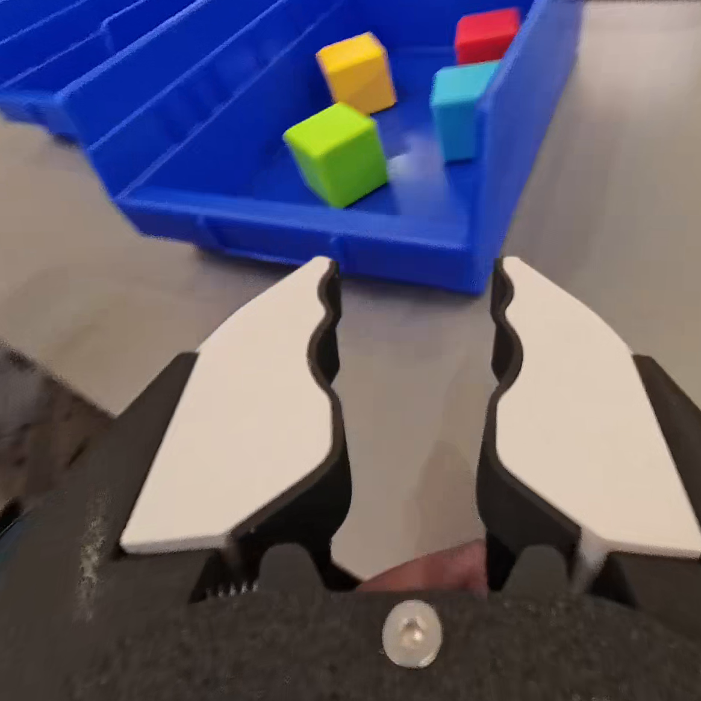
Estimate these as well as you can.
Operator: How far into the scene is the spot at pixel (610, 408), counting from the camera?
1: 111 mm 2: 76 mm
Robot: 2
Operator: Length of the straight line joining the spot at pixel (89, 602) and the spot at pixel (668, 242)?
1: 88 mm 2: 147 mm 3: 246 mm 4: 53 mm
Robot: 3
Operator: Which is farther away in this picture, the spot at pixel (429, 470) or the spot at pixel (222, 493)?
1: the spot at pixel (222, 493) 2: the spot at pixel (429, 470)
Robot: 2
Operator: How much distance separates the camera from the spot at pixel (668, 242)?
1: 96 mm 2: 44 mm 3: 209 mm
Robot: 3
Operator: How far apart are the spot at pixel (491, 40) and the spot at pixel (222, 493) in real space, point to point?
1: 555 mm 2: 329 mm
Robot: 2
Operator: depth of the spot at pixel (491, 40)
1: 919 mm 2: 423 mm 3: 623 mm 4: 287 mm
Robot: 4
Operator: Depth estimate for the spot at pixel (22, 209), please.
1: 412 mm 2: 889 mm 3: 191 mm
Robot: 1
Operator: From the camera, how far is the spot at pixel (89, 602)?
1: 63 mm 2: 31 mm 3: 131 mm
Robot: 1
